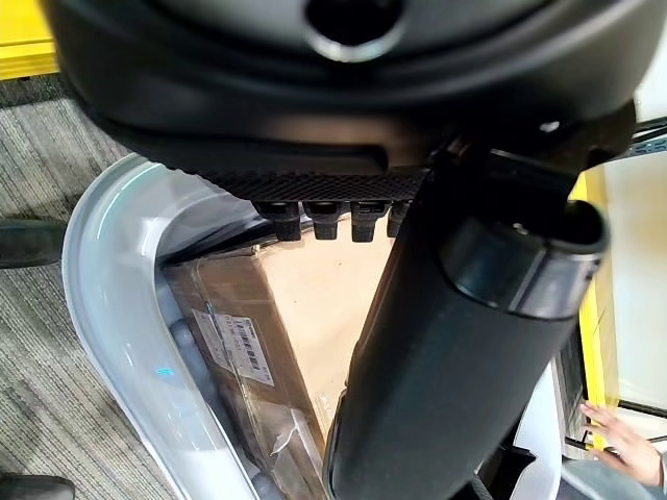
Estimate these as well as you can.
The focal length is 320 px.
**Question:** What distance separates the spot at column 441, row 382 from the camera (inches)? Answer in JSON.
**Answer:** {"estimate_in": 2.5}

**Question:** Check if the spot at column 296, row 205 is closer to camera than the spot at column 51, row 376. Answer in JSON.
**Answer:** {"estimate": true}

**Question:** Depth to the spot at column 54, row 200, please. I need it in inches. Answer in JSON.
**Answer:** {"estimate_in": 17.4}

**Question:** Estimate the distance between the camera and the spot at column 74, row 458. I need it in inches. Answer in JSON.
**Answer:** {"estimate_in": 18.3}

